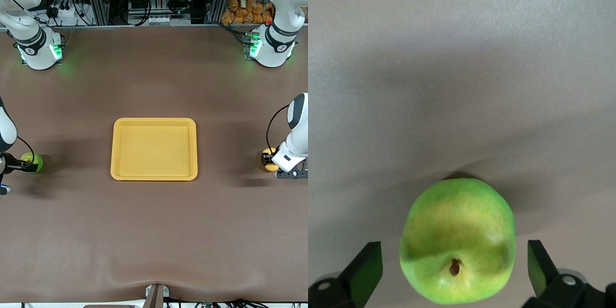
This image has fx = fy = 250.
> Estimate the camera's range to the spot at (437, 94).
172 millimetres
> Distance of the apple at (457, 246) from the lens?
143 millimetres
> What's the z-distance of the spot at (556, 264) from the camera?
235 millimetres
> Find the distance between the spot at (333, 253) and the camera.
245 millimetres
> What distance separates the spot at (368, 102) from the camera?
177 millimetres
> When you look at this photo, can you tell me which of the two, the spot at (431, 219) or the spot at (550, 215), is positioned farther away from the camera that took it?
the spot at (550, 215)
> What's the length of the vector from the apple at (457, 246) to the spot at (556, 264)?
141 millimetres
